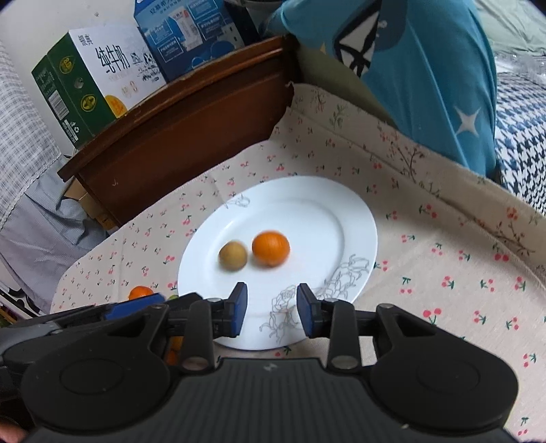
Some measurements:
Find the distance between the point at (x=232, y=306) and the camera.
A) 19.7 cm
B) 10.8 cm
B) 10.8 cm
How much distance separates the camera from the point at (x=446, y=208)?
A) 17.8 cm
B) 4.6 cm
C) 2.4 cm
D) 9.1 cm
A) 17.8 cm
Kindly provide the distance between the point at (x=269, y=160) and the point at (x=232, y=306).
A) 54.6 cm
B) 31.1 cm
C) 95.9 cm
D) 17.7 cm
B) 31.1 cm
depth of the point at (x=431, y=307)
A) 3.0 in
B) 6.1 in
B) 6.1 in
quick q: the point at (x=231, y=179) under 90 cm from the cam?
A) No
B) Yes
B) Yes
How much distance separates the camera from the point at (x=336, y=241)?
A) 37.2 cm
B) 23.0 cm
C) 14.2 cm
B) 23.0 cm
